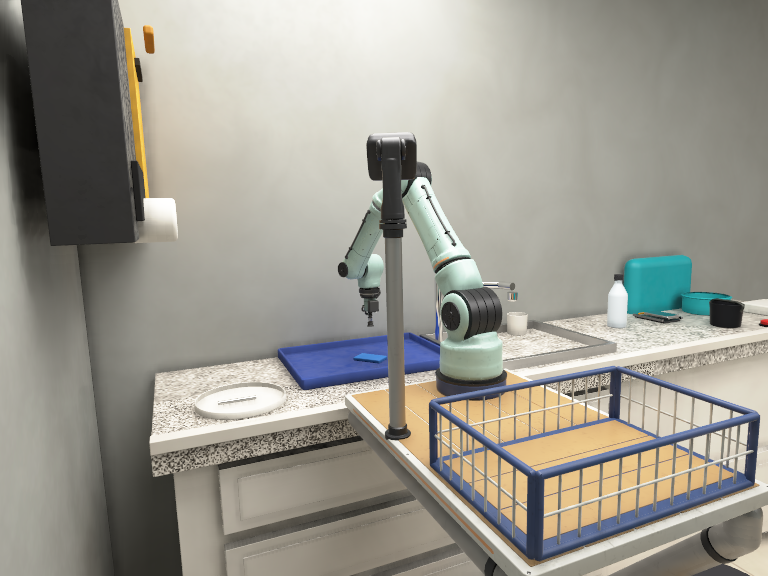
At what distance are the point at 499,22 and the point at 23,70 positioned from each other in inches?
63.78

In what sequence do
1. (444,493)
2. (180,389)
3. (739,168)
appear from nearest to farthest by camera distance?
(444,493) → (180,389) → (739,168)

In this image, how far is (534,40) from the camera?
2.066 m

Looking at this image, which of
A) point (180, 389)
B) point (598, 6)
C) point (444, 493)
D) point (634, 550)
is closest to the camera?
point (634, 550)

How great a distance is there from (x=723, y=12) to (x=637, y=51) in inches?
23.35

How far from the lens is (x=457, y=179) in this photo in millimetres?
2010

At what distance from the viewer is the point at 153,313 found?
1.642 metres

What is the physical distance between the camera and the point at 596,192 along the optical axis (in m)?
2.291

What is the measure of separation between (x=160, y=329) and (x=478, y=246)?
1.226 meters

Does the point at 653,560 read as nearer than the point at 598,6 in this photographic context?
Yes

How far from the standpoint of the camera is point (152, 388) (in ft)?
5.478

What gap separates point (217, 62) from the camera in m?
1.622

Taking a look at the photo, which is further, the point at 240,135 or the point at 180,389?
the point at 240,135

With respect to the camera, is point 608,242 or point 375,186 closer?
point 375,186

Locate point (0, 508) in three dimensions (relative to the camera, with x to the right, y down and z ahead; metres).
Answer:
(-0.551, 0.317, 0.736)

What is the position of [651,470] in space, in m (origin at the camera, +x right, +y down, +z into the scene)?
(0.430, 0.294, 0.824)

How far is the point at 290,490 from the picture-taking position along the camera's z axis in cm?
128.9

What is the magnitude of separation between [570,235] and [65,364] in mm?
1941

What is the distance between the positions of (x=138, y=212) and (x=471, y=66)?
56.50 inches

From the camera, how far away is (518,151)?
6.901ft

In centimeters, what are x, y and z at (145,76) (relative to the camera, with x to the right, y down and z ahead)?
(-72.1, -64.0, 155.0)

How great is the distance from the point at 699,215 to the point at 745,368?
0.903m

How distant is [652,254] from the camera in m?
2.476
